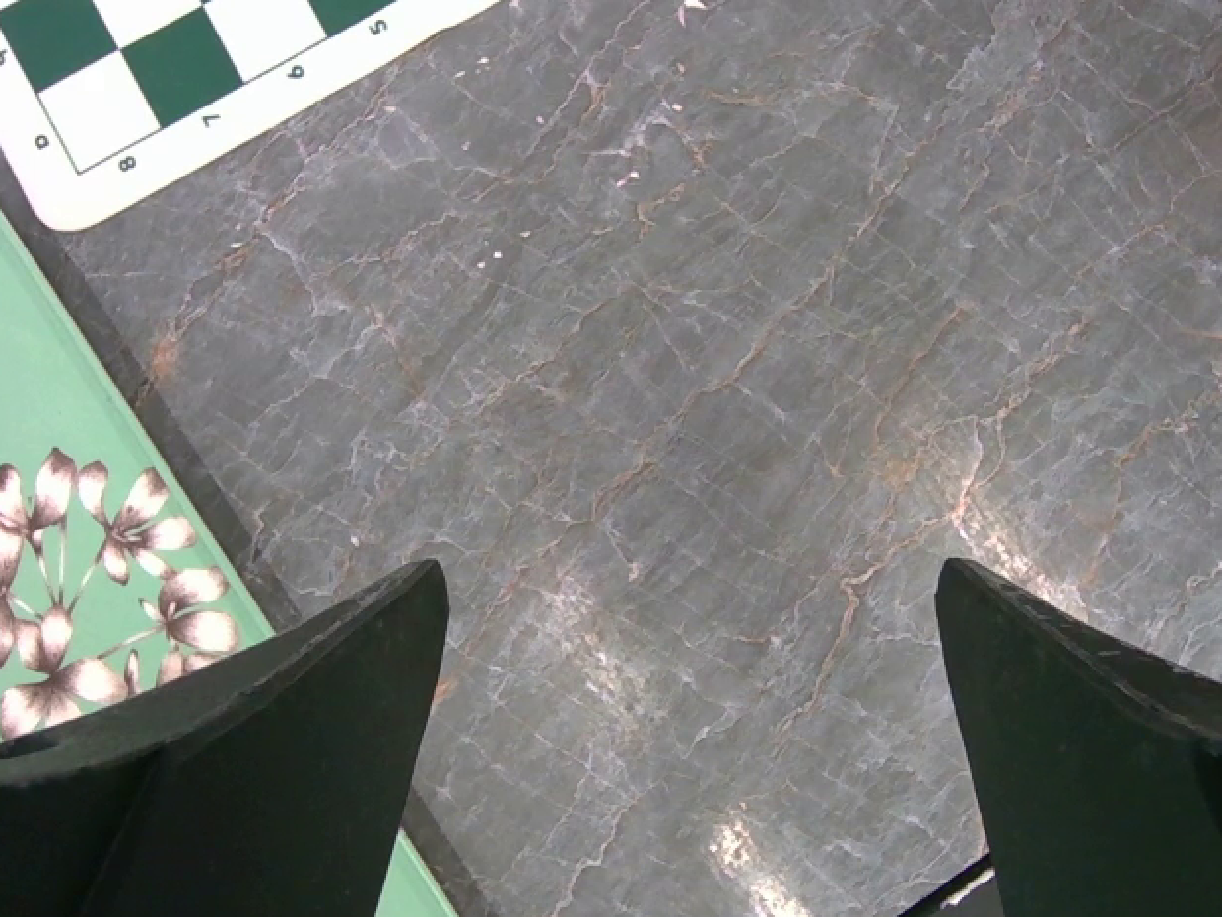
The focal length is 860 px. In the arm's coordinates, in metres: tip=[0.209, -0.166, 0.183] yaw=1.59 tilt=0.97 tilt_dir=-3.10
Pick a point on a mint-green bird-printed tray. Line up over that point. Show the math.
Mint-green bird-printed tray: at (81, 602)
Spot straight below the gripper: (709, 562)
Error right in the picture ≈ -0.236 m
Error up in the picture ≈ -0.014 m
Picture right, in the arm's axes = (cos(yaw), sin(yaw)) = (cos(1.59), sin(1.59)) = (-0.019, 1.000)
Picture up, in the arm's axes = (-sin(yaw), cos(yaw)) = (-1.000, -0.019)
Move = error right × picture right + error up × picture up = -0.236 × (-0.019, 1.000) + (-0.014) × (-1.000, -0.019) = (0.018, -0.236) m
New position = tip + move = (0.209, -0.166) + (0.018, -0.236) = (0.227, -0.402) m
Length of the move = √(0.018² + (-0.236)²) = 0.237 m
Lined up to begin with (within 0.02 m)? 0.237 ≥ 0.02, so no
